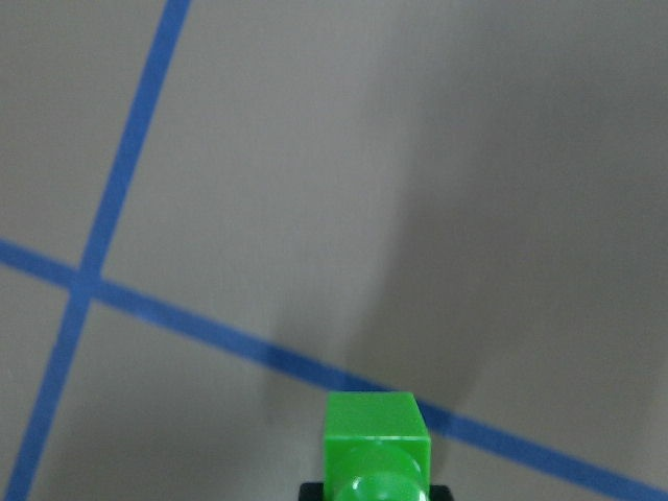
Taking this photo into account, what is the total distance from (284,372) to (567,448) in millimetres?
121

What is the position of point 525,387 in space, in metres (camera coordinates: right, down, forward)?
(0.079, 0.057, 0.199)

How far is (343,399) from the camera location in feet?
0.55

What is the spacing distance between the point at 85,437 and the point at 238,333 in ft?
0.27

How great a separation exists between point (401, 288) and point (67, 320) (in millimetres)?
145

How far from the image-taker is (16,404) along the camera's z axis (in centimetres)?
21.1

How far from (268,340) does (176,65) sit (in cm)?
12.4

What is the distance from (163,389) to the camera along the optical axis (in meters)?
0.21

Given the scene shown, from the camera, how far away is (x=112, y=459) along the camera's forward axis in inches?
8.24

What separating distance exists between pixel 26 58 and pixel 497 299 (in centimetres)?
22.8

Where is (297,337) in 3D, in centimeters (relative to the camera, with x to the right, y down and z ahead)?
(-1.6, 3.8, 20.4)

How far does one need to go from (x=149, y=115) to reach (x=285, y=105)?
0.06 m

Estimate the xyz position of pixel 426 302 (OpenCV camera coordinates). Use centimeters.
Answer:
(3.8, 2.2, 20.1)

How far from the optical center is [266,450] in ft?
0.67

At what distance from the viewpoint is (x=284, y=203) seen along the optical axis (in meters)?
0.20

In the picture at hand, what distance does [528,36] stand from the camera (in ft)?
0.65

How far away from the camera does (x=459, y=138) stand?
0.20 meters

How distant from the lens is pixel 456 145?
20.1 cm
